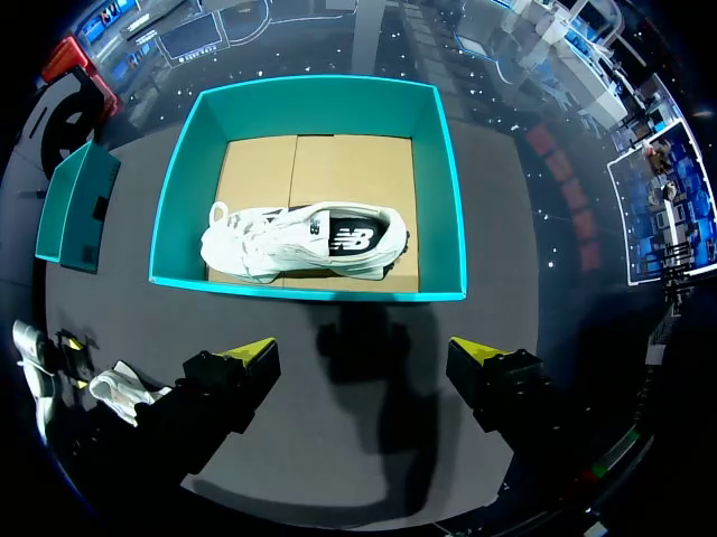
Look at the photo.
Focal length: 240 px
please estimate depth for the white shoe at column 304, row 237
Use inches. Maybe 10.2 inches.
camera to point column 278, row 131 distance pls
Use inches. 14.4 inches, roughly.
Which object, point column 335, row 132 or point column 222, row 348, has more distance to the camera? It's point column 335, row 132.
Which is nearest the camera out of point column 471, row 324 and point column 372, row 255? Point column 372, row 255 is nearer.
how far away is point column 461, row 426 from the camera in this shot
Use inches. The depth is 13.2 inches.
